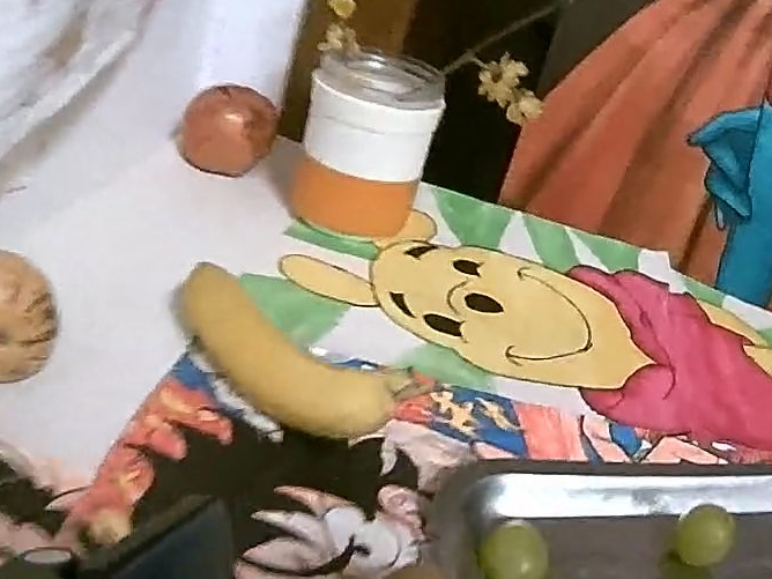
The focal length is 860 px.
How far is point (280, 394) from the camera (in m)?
0.34
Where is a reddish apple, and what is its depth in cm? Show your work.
Position in the image: (228, 127)
Edge pixels: (214, 174), (241, 84)
Size in the image = √((241 − 214)² + (174 − 84)²) = 94 px
True size ≈ 6.3 cm
Distance = focal length × true size / size in the image = 860 × 6.3 / 94 = 57.6 cm
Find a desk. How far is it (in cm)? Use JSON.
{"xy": [116, 237], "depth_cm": 43.9}
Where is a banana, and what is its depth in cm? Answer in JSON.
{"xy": [277, 358], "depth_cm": 34.7}
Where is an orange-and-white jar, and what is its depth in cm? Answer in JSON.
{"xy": [370, 156], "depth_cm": 50.7}
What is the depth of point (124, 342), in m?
0.36
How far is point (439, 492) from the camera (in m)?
0.33
